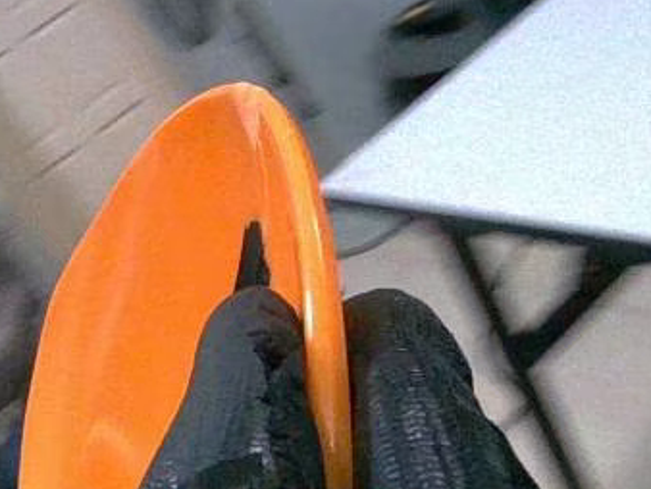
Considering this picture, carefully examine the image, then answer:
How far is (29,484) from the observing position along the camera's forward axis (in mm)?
217

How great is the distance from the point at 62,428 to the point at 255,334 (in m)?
0.16

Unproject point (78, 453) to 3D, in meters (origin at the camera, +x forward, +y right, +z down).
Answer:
(0.211, -0.069, 0.058)

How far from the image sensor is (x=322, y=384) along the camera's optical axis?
2.89 inches

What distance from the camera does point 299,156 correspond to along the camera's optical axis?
10.0 centimetres

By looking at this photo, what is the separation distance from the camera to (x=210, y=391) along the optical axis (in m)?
0.07

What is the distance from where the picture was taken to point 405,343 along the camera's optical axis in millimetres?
79

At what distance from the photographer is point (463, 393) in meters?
0.07

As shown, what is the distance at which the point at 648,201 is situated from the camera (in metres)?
0.42

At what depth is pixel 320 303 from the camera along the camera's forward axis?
0.08 meters

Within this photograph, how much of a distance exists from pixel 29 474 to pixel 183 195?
0.10 meters

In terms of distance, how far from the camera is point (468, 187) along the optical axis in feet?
1.74

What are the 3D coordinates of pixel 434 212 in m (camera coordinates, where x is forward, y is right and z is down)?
(0.531, 0.071, -0.021)

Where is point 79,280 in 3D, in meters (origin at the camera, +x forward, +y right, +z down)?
(0.217, -0.070, 0.010)
